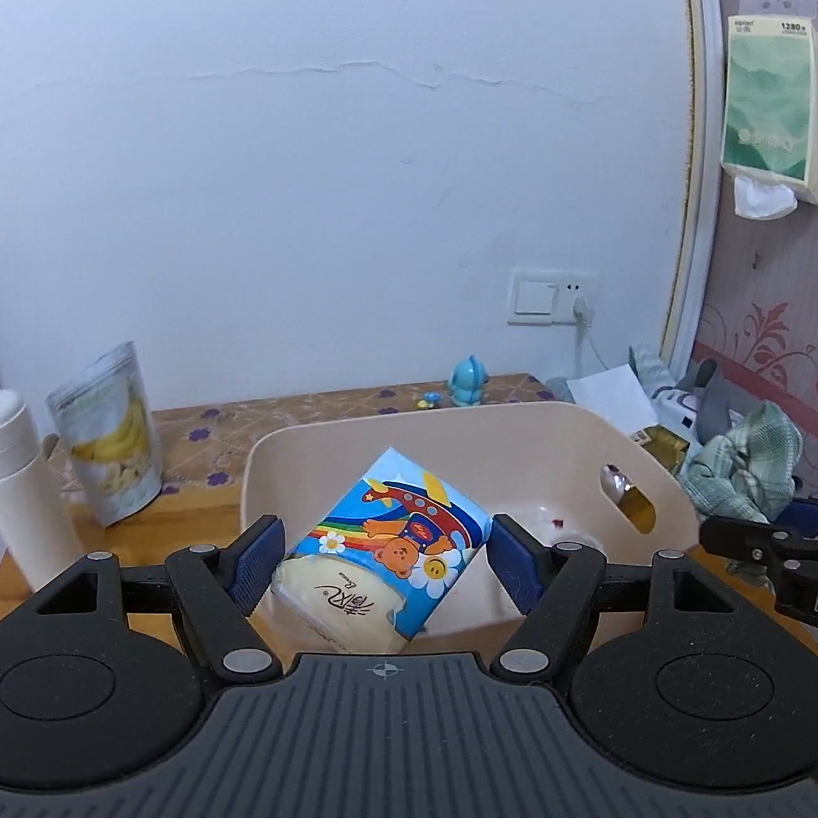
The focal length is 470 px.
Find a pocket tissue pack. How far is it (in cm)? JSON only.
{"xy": [372, 572], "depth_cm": 12.0}
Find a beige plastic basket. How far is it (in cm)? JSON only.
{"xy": [525, 461], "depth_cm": 41.4}
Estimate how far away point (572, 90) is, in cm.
54.0
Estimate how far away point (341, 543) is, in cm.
12.5
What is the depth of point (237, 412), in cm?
59.9
